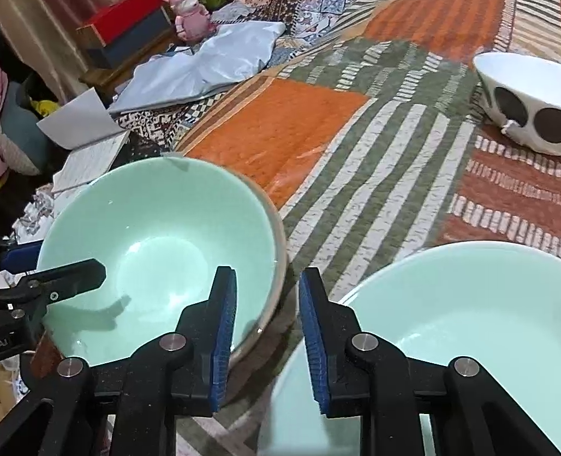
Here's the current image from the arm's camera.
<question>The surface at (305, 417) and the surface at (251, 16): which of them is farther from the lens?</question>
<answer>the surface at (251, 16)</answer>
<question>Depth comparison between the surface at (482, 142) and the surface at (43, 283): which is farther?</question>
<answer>the surface at (482, 142)</answer>
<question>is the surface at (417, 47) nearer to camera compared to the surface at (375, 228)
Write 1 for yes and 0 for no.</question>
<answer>0</answer>
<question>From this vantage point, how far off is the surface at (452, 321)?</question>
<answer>about 15.1 centimeters</answer>
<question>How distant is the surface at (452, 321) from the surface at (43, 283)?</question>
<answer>about 21.2 centimeters</answer>
